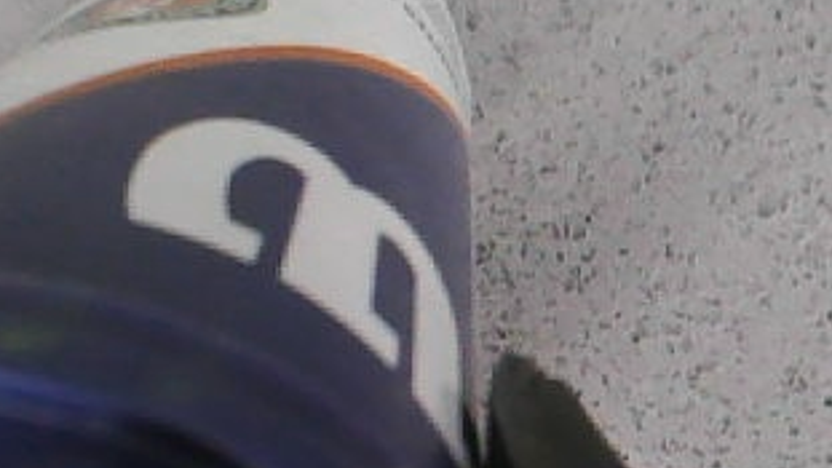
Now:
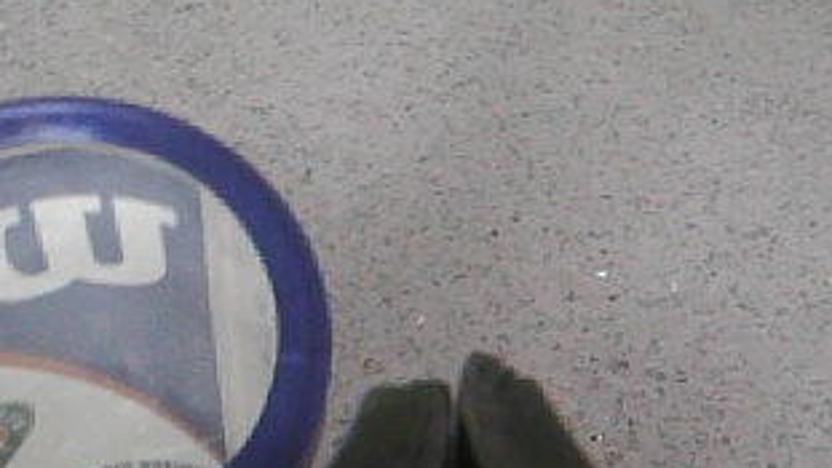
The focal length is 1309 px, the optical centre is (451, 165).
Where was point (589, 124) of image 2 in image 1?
out of view
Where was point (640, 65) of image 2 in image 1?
out of view
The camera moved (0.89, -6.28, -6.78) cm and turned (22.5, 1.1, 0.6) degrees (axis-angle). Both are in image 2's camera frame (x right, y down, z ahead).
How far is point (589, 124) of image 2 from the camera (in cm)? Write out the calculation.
In image 1: out of view, so can't triangulate
Depth by eye: about 46.8 cm
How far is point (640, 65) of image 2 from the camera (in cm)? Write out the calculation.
In image 1: out of view, so can't triangulate
Depth by eye: about 48.4 cm
